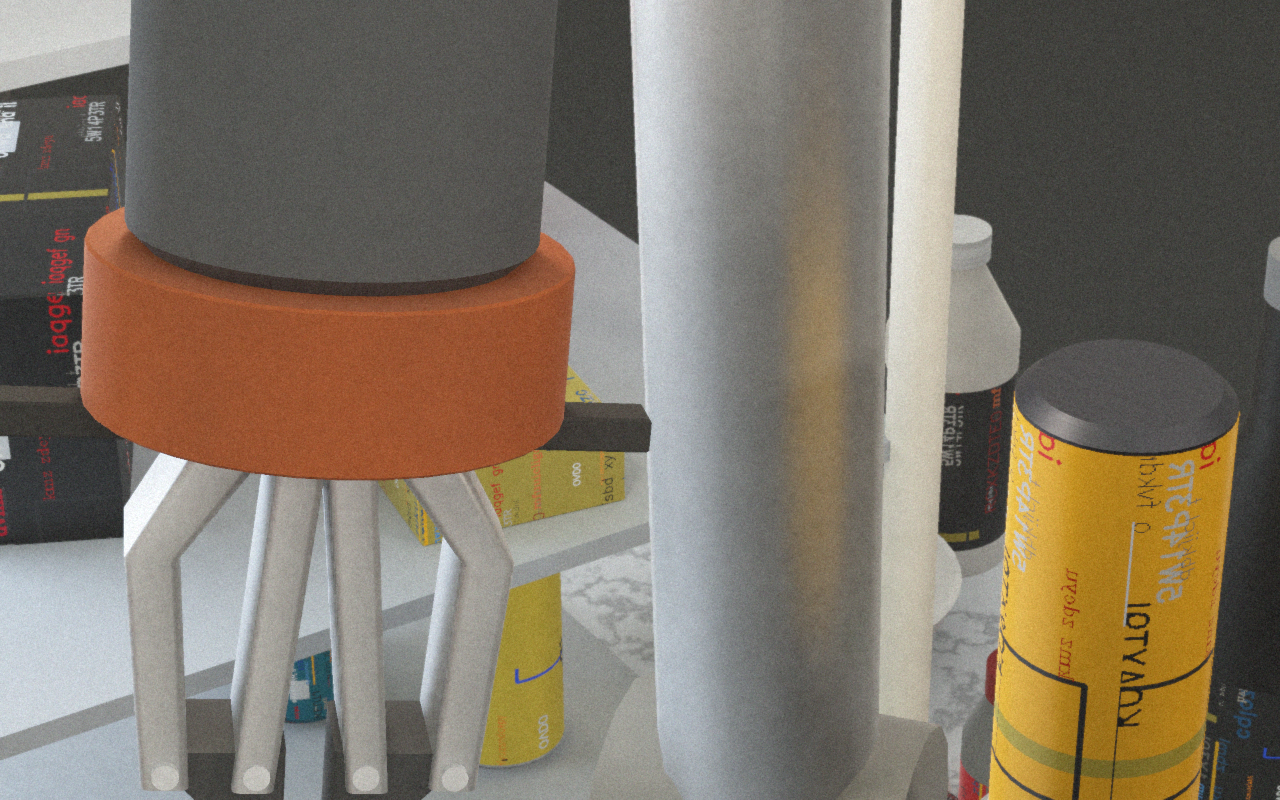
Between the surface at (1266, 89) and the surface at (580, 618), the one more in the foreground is the surface at (580, 618).
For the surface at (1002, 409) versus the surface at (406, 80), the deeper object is the surface at (1002, 409).
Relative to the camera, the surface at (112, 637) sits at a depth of 89 centimetres.
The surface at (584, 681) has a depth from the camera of 124 centimetres.
